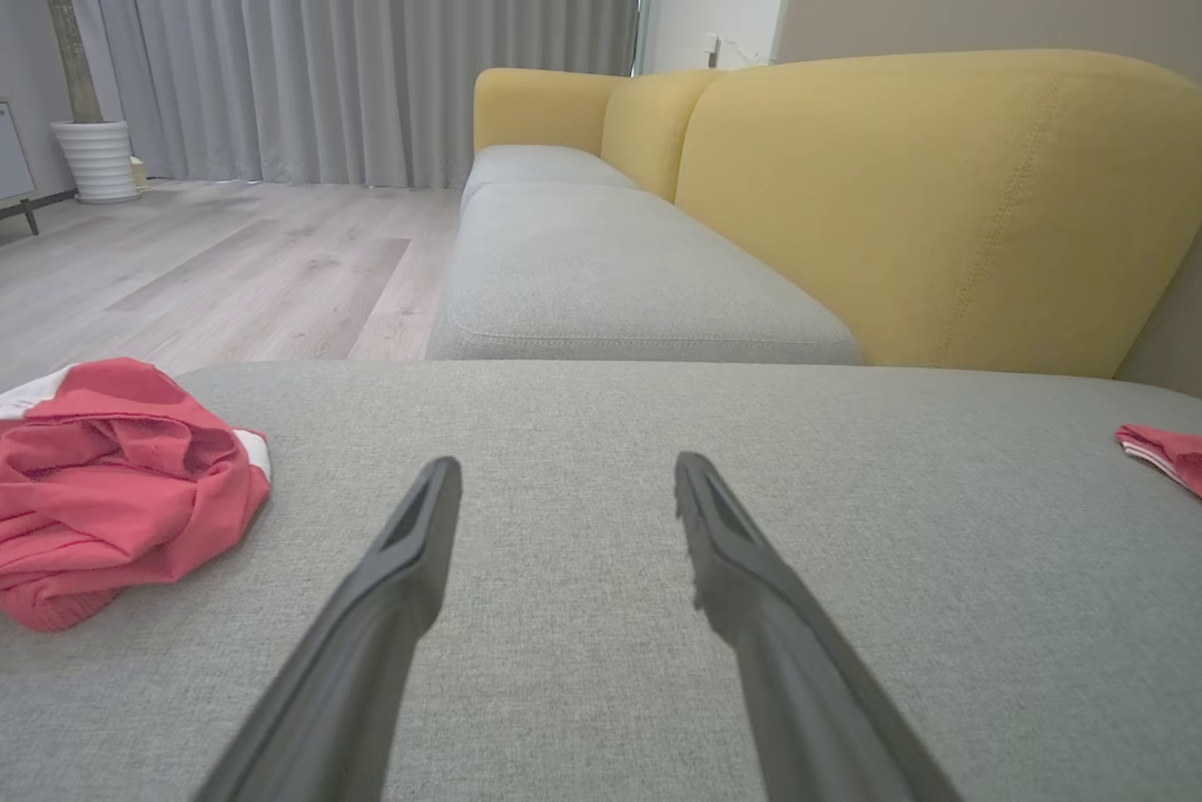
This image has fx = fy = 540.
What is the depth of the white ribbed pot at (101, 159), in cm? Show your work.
Physical span ≈ 28.7 cm
Opposite edges: (69, 165), (130, 154)
Apparent span = √((130 − 69)² + (165 − 154)²) = 62 px
Distance = focal length × physical span ÷ apparent span = 540 × 28.7 ÷ 62 = 250.0 cm
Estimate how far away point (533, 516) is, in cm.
29.4
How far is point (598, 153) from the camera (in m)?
2.668
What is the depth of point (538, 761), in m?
0.193
